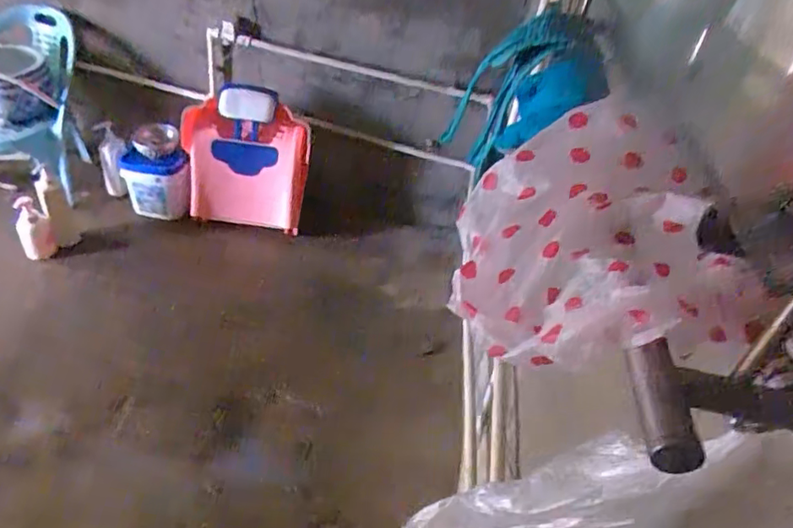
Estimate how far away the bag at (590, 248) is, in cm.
30.1
